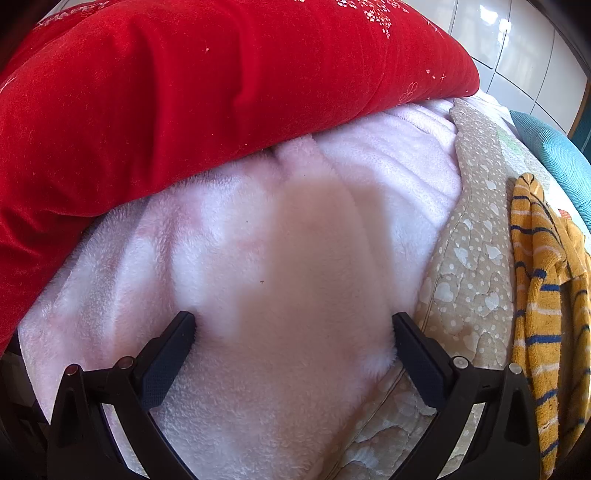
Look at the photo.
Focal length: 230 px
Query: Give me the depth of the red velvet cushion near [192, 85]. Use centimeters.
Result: 7.1
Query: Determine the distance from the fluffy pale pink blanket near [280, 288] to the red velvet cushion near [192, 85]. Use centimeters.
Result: 10.1
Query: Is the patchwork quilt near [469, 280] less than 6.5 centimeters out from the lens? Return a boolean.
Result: false
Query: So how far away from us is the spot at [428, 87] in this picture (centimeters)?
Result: 18.5
